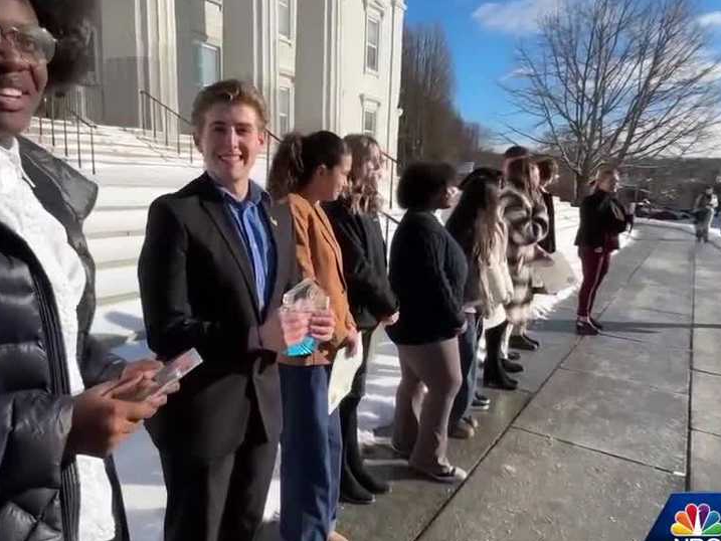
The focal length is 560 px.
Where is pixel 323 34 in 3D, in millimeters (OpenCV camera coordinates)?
(-1288, -7628, 18415)

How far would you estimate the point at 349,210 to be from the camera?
2906mm

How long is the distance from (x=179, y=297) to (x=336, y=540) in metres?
1.64

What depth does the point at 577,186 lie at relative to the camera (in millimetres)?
28899

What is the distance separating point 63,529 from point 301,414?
1482 millimetres

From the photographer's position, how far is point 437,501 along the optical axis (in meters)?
3.31

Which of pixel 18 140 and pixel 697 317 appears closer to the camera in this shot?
pixel 18 140

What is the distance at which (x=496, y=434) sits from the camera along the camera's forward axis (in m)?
4.26

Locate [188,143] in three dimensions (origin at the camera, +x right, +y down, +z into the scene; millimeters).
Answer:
(-3939, -2895, 12439)

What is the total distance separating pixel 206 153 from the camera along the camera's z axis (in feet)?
6.45

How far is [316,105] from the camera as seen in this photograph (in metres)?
18.9

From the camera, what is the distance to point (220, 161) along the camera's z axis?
6.34ft

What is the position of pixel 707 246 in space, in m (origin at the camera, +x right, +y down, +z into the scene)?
(10.60, -0.70, 18.99)

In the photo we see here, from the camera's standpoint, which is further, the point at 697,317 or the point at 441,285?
the point at 697,317

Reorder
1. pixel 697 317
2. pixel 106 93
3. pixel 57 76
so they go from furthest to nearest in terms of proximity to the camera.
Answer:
pixel 106 93 > pixel 697 317 > pixel 57 76

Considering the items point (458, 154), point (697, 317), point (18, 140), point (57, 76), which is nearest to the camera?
point (18, 140)

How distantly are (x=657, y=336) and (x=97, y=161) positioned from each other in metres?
8.41

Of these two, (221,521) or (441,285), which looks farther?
(441,285)

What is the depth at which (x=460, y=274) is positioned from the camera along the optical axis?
3337 mm

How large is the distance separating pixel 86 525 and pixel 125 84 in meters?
12.5

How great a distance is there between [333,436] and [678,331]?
647 cm

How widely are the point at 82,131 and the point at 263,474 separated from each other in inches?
384

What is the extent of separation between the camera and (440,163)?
3.26 m
